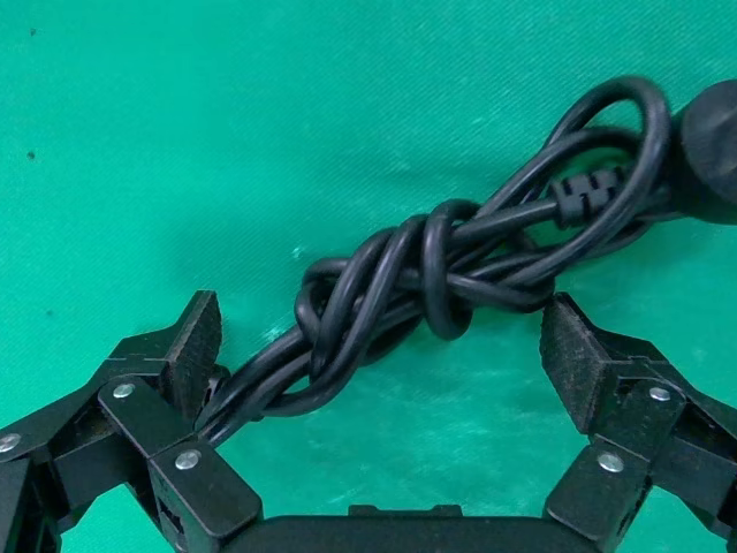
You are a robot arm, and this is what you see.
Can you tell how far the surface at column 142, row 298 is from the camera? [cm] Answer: I'd estimate 17.2 cm.
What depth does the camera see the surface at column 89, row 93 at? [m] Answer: 0.162 m or so.
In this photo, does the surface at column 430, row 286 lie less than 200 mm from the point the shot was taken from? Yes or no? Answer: Yes.
